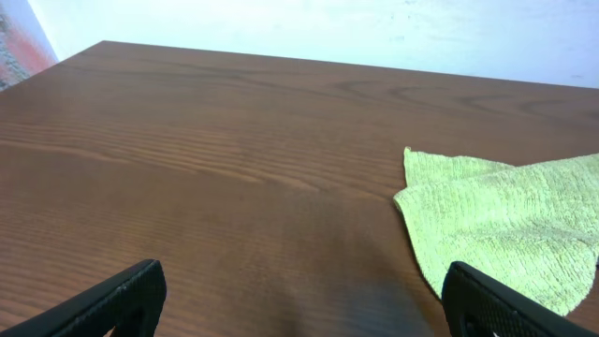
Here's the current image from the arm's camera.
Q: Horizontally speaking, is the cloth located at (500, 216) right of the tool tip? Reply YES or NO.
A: YES
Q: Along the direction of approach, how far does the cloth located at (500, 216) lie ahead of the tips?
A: about 176 mm
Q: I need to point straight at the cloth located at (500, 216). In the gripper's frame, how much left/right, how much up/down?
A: right: 195 mm, down: 100 mm
